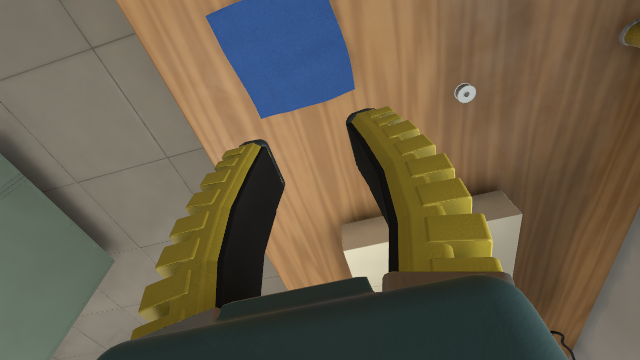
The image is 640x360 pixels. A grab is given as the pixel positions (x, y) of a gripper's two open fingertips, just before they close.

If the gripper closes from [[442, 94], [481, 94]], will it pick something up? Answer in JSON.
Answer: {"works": true}

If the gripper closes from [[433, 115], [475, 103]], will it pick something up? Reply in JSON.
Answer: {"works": false, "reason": "slips"}

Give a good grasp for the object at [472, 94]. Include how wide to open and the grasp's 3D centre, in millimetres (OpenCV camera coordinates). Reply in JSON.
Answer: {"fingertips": [[449, 105], [478, 76]], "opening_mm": 41, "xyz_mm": [167, -103, 348]}

